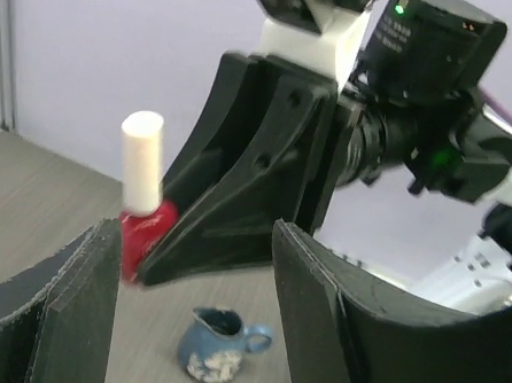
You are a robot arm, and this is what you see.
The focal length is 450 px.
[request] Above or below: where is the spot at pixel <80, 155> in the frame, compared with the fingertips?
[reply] Above
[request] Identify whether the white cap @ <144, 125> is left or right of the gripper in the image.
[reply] Left
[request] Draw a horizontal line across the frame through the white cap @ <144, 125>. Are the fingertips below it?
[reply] Yes
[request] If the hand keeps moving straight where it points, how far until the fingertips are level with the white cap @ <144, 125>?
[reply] 2.0 inches
